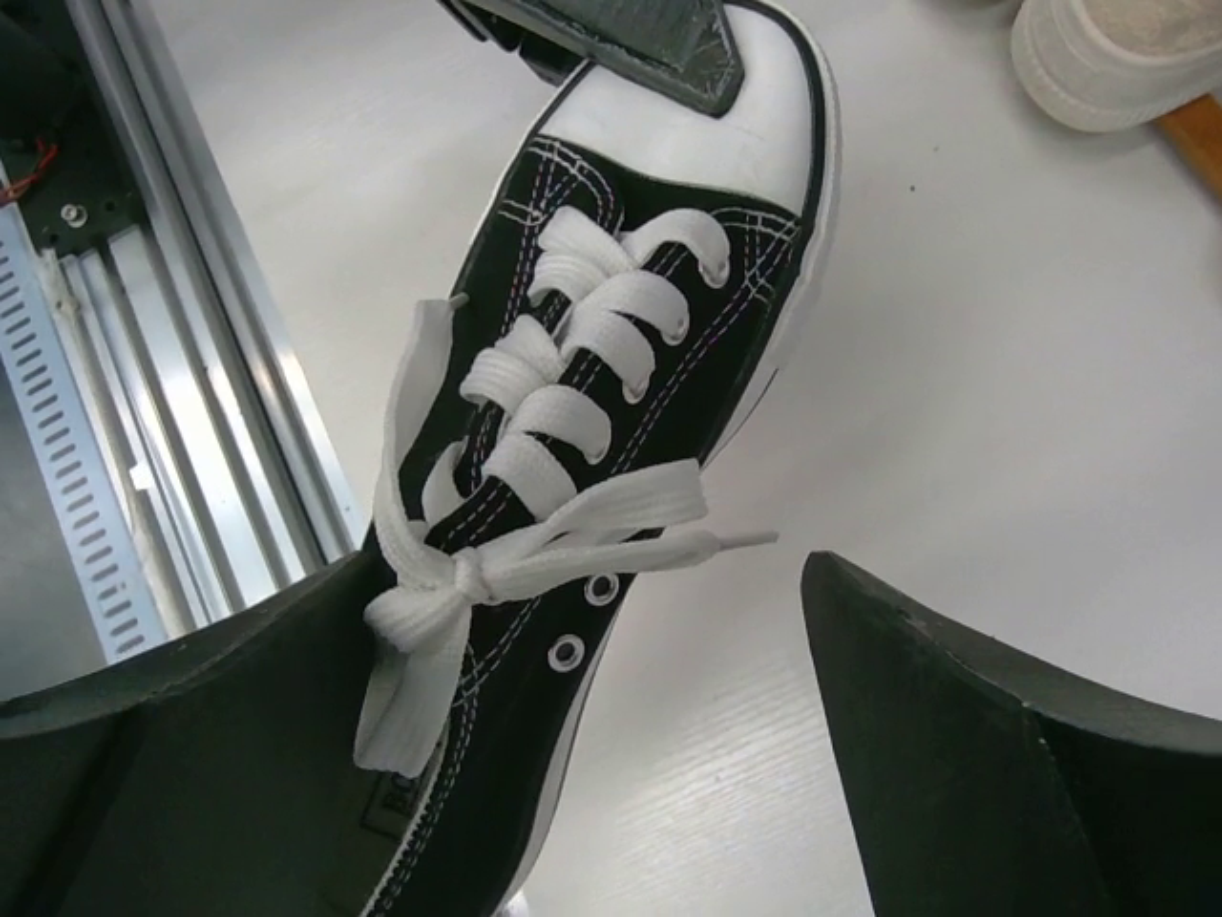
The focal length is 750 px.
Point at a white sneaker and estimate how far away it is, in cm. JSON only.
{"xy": [1104, 65], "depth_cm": 30.7}
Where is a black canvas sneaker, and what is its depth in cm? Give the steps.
Pixel: (631, 304)
Opposite edges: (388, 422), (700, 493)
Span in the image = sqrt((700 - 388)^2 + (493 - 422)^2) = 320 px
Actual span ≈ 6.6 cm
Distance = focal length * actual span / span in the image = 750 * 6.6 / 320 = 15.5 cm
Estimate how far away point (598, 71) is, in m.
0.18
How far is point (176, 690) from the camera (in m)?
0.08
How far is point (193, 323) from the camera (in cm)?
43.2
